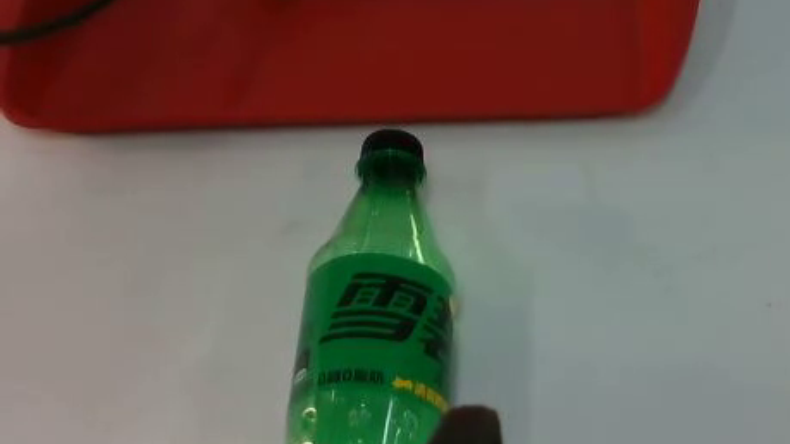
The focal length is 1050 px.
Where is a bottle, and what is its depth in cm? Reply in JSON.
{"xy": [372, 365], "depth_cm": 37.8}
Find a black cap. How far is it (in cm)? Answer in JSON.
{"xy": [391, 138], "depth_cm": 48.0}
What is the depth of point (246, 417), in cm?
43.2
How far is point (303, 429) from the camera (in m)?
0.37
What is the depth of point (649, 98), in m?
0.53
